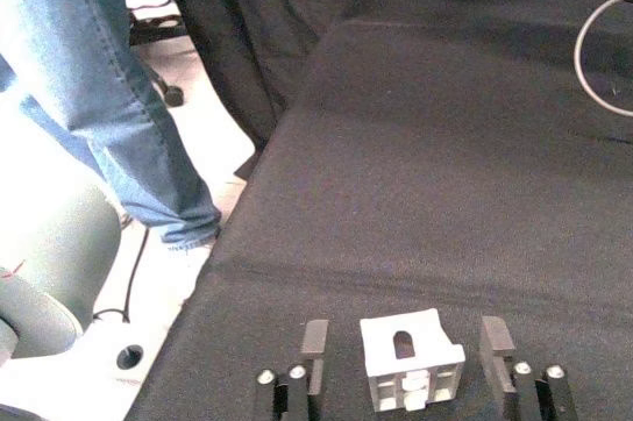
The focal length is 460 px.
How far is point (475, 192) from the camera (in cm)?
26.9
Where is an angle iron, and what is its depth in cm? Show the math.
Position in the image: (407, 359)
Opposite edges: (366, 368), (464, 353)
Size in the image = √((464 - 366)² + (368 - 353)²) = 99 px
Real size ≈ 3.5 cm
Distance from the camera = focal length · real size / size in the image = 460 · 3.5 / 99 = 16.3 cm
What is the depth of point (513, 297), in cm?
22.1
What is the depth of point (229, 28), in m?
1.09
